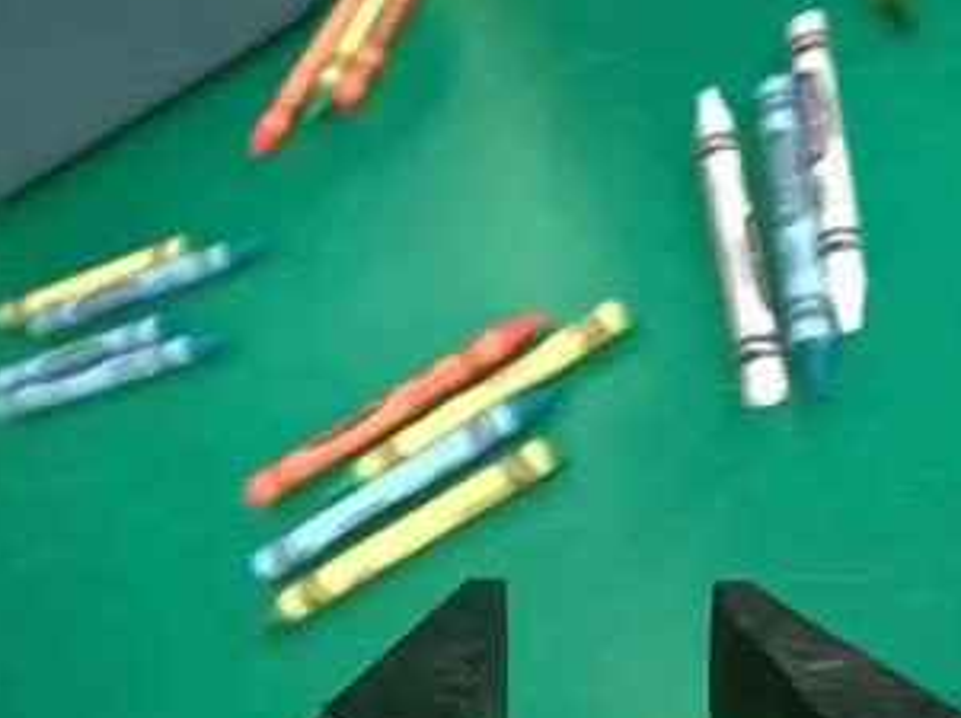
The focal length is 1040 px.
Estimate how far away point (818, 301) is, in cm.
23.5
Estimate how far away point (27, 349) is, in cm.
35.5
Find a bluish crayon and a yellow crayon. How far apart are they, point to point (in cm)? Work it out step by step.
Bluish crayon: pixel (796, 215), depth ≈ 24.5 cm
Yellow crayon: pixel (525, 467), depth ≈ 25.0 cm
Gap across the image ≈ 8.8 cm
Depth gap = 25.0 − 24.5 = 0.5 cm
Total distance = √(gap across the image² + depth gap²) = √(8.8² + 0.5²) = 8.8 cm
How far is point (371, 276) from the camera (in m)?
0.303
